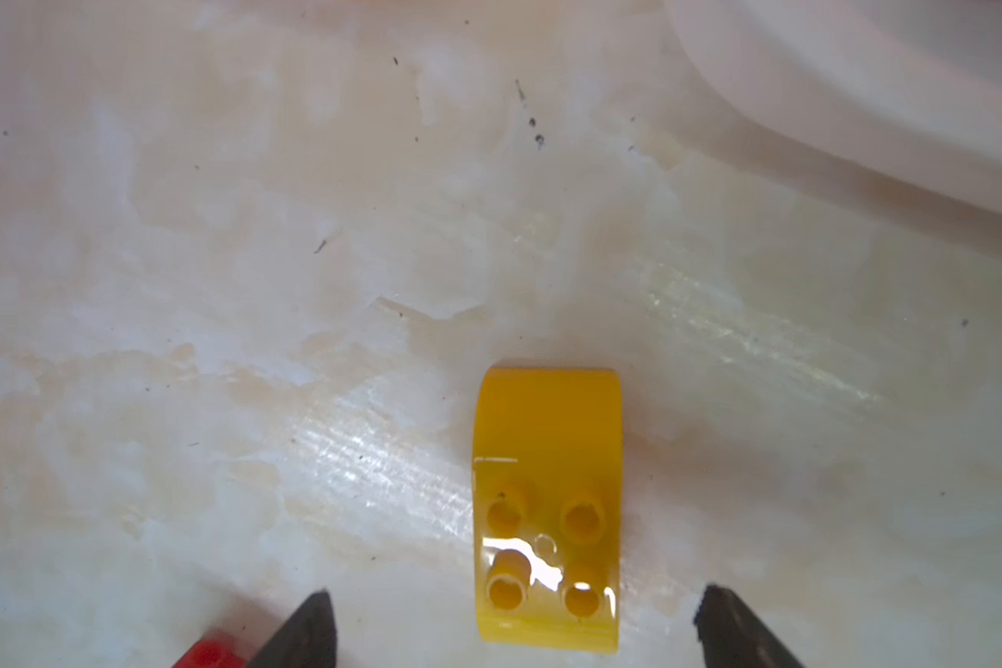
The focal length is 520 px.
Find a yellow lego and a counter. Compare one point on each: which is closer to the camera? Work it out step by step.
Yellow lego: pixel (546, 516), depth: about 10.9 cm
Counter: pixel (91, 285), depth: about 13.9 cm
Depths: 10.9 < 13.9
Answer: yellow lego
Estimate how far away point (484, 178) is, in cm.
12.0
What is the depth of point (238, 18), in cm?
12.2
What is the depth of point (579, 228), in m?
0.118
